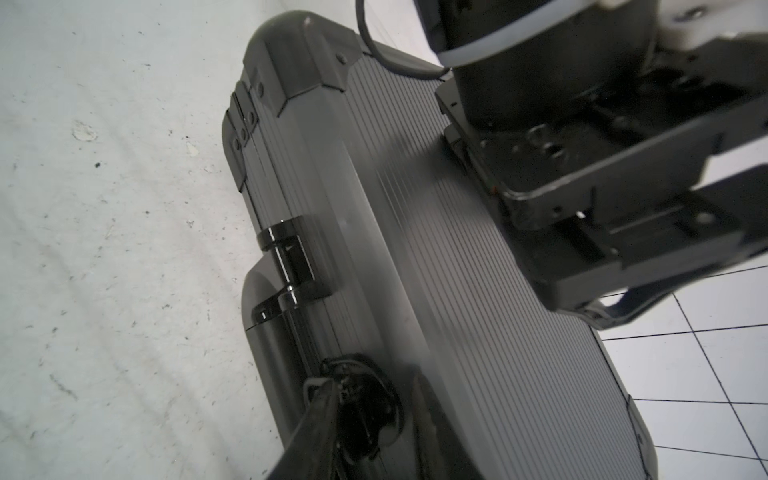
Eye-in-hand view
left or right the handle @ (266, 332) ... left
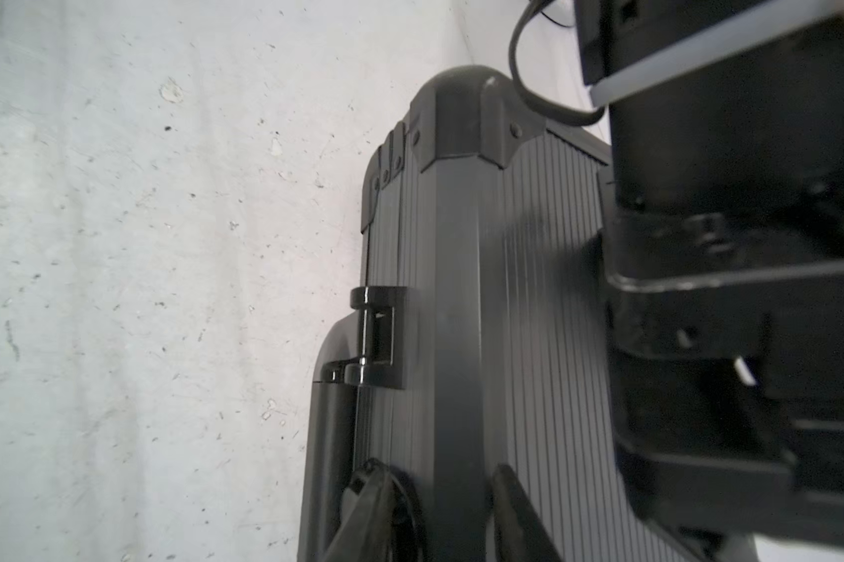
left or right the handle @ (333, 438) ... left
